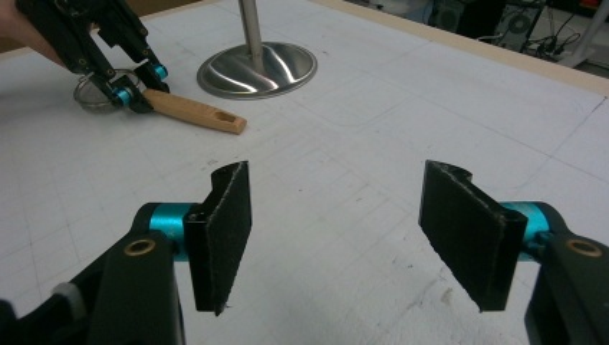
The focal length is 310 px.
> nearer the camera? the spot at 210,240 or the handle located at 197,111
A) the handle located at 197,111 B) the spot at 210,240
B
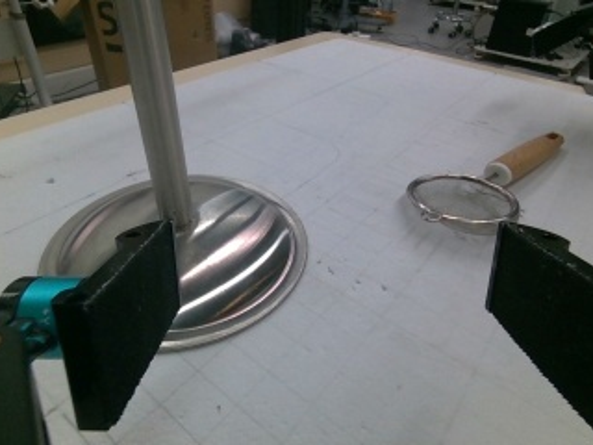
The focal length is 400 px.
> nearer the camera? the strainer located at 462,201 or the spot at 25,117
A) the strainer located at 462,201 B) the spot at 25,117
A
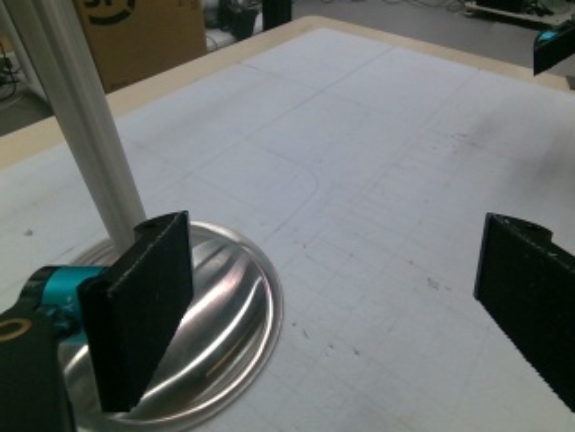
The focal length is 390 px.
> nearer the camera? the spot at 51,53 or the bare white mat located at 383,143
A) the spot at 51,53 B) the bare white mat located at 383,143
A
